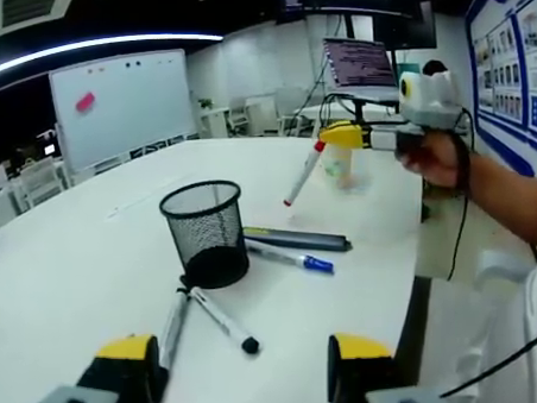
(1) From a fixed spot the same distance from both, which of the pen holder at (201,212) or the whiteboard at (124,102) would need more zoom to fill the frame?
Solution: The pen holder.
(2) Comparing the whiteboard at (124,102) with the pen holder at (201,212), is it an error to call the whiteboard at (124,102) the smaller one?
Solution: Yes.
